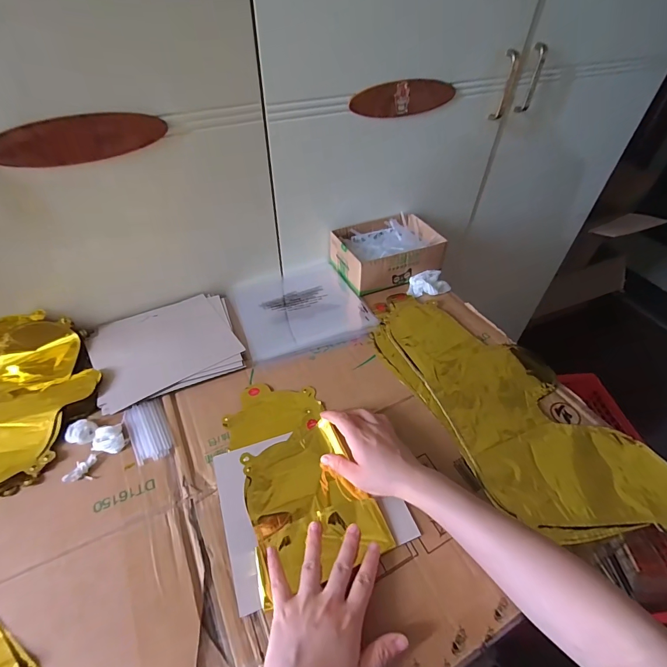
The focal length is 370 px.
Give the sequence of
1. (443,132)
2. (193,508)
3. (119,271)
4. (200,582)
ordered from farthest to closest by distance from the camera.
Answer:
(443,132), (119,271), (193,508), (200,582)

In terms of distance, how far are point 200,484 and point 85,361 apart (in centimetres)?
27.4

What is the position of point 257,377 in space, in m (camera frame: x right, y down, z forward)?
(-0.111, 0.064, 0.531)

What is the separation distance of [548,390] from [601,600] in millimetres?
290

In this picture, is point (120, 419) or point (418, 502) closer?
point (418, 502)

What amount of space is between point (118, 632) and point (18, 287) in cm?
46.4

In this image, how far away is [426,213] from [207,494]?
2.281 feet

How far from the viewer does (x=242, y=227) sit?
71.1cm

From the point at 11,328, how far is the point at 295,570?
522 millimetres

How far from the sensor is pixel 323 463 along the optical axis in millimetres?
436

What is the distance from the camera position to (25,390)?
0.52 meters

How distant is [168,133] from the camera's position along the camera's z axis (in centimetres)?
47.5

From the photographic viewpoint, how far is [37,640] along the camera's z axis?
1.067ft

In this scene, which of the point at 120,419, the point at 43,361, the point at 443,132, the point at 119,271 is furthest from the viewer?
the point at 443,132

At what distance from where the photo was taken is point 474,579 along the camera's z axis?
0.37 meters

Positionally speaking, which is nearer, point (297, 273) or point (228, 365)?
point (228, 365)

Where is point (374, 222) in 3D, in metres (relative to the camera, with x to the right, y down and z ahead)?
(0.081, -0.222, 0.731)

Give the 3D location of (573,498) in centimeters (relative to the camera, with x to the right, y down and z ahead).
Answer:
(27.7, 19.0, 42.2)

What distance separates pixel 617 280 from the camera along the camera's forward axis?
66.93 inches

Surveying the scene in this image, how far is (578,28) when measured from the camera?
0.96 metres

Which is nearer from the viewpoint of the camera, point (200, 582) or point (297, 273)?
point (200, 582)

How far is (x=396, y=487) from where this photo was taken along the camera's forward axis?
38.5cm

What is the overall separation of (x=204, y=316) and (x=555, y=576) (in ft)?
1.81
